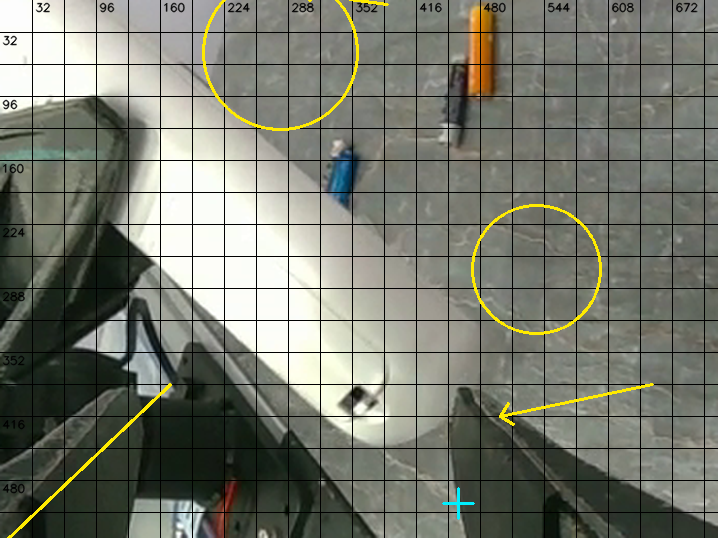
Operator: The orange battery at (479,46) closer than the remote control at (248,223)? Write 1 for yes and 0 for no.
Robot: 0
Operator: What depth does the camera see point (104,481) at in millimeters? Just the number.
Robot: 121
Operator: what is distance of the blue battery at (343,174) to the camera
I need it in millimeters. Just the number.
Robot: 450
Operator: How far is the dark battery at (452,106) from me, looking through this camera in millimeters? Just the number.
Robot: 381
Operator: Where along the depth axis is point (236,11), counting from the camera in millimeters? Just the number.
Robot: 638
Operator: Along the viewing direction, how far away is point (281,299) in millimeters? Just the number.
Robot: 171
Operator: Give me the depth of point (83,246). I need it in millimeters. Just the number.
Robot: 186
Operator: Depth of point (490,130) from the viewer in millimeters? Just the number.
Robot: 369
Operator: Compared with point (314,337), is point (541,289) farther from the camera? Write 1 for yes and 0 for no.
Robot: 1
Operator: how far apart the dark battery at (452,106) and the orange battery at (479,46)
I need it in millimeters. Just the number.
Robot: 29
